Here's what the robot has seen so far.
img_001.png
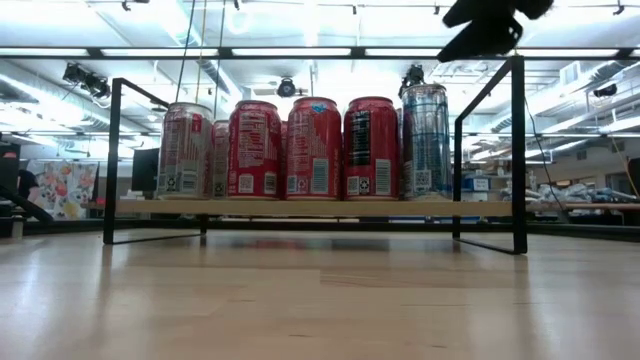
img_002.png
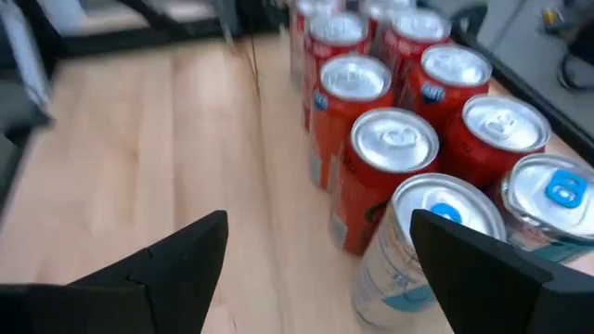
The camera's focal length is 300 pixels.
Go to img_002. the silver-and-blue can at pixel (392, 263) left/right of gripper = right
